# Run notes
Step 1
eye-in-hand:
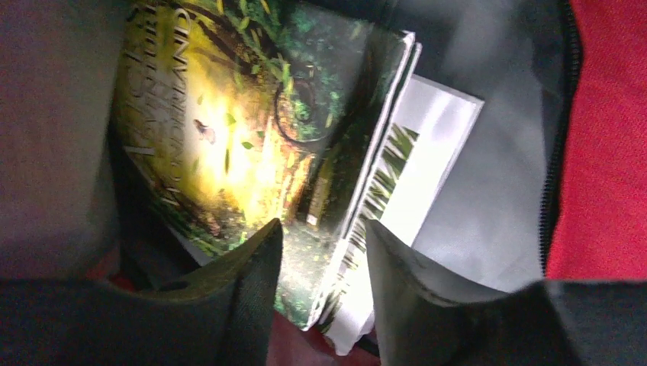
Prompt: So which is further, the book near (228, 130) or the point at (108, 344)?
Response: Of the book near (228, 130) and the point at (108, 344), the more distant from the viewpoint is the book near (228, 130).

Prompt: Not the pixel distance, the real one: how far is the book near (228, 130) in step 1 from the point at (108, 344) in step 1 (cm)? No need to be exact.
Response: Measured point to point, the book near (228, 130) in step 1 and the point at (108, 344) in step 1 are 14 centimetres apart.

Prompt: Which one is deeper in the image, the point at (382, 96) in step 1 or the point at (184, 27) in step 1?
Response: Comparing how far the point at (184, 27) in step 1 and the point at (382, 96) in step 1 are from the camera, the farther is the point at (184, 27) in step 1.

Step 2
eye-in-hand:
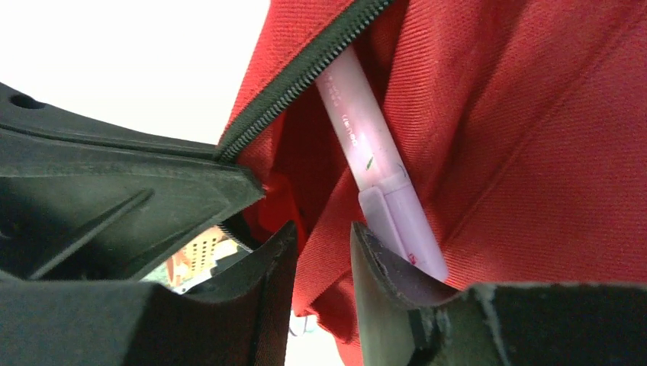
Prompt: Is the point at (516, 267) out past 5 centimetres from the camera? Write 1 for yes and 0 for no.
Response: 1

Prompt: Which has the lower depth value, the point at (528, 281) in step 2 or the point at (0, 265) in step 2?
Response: In the depth comparison of the point at (528, 281) in step 2 and the point at (0, 265) in step 2, the closer one is the point at (0, 265) in step 2.

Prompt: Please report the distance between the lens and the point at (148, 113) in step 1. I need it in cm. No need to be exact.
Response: Seen from the camera, the point at (148, 113) in step 1 lies at a depth of 19 centimetres.

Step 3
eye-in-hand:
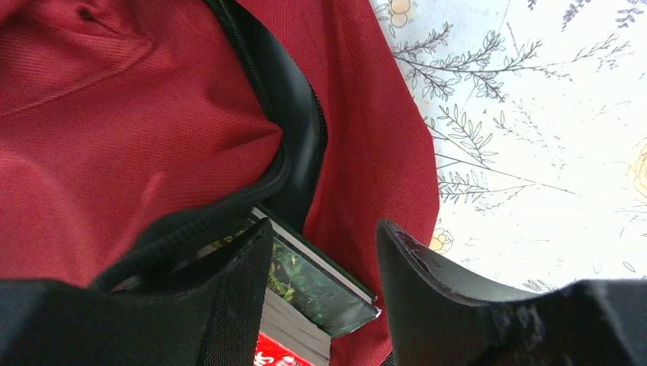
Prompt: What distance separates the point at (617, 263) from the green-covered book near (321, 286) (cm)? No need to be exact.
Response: Going straight from the point at (617, 263) to the green-covered book near (321, 286) covers 15 centimetres.

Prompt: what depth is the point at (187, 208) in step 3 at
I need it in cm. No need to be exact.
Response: Measured from the camera, the point at (187, 208) in step 3 is 12 centimetres away.

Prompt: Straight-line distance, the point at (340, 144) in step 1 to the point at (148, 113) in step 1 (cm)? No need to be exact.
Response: Taking depth into account, the point at (340, 144) in step 1 and the point at (148, 113) in step 1 are 12 centimetres apart.

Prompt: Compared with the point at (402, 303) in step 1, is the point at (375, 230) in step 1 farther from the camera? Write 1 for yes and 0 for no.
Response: 1

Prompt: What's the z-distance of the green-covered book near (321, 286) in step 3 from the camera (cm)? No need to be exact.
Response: From the lens, the green-covered book near (321, 286) in step 3 is about 17 centimetres away.

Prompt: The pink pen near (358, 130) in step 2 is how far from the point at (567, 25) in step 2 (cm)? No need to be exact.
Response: The straight-line distance between the point at (567, 25) in step 2 and the pink pen near (358, 130) in step 2 is 7 centimetres.

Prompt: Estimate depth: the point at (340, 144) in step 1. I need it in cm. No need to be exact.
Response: Looking through the camera, the point at (340, 144) in step 1 is about 14 centimetres away.

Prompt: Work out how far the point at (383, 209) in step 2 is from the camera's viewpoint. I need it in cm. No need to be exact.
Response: The point at (383, 209) in step 2 is at a depth of 12 centimetres.

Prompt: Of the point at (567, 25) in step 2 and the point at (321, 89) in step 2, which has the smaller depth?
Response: From the camera's viewpoint, the closer of the point at (567, 25) in step 2 and the point at (321, 89) in step 2 is the point at (567, 25) in step 2.

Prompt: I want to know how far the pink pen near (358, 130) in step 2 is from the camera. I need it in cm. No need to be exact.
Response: Along the camera's viewing axis, the pink pen near (358, 130) in step 2 is 12 centimetres out.

